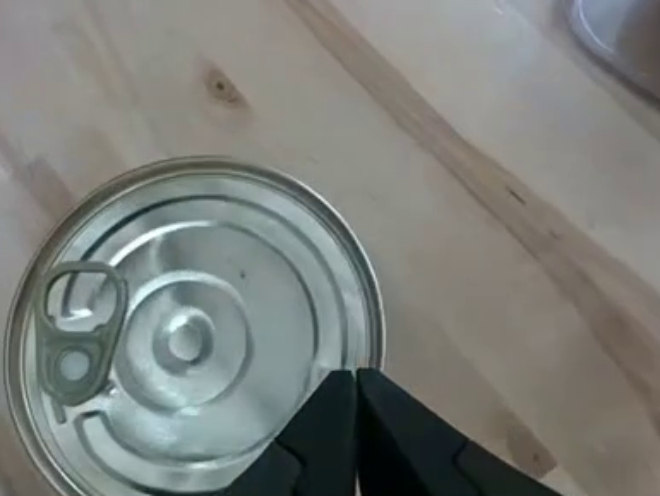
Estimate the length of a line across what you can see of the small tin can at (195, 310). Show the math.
True size ≈ 8.6 cm
Endpoints: (26, 444), (328, 206)
Size in the image = √((328 - 26)² + (444 - 206)²) = 385 px
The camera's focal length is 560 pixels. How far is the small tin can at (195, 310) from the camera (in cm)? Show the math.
Distance = focal length × true size / size in the image = 560 × 8.6 / 385 = 12.5 cm
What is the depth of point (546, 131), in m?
0.172
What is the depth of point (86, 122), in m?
0.187
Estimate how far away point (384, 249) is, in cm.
16.8
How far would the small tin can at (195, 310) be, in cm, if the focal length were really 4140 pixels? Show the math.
Distance = focal length × true size / size in the image = 4140 × 8.6 / 385 = 92.5 cm
